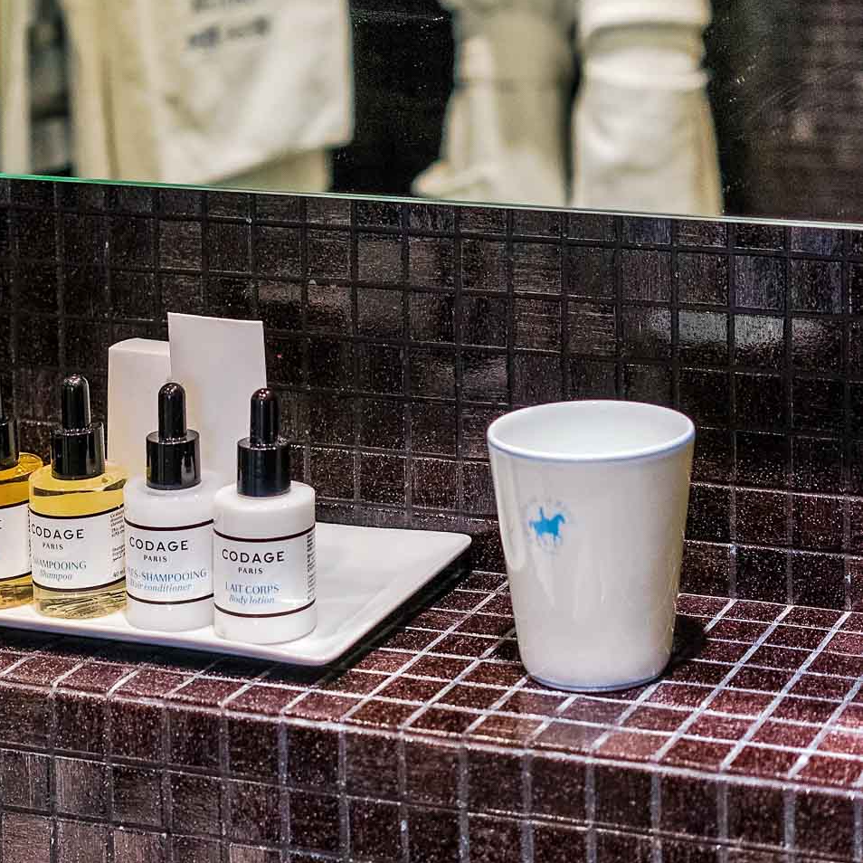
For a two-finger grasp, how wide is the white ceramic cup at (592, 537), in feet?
Around 0.2 ft
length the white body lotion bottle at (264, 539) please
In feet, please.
Around 0.3 ft
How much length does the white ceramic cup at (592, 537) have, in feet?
Around 0.3 ft
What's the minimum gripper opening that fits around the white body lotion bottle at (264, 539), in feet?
Around 0.1 ft
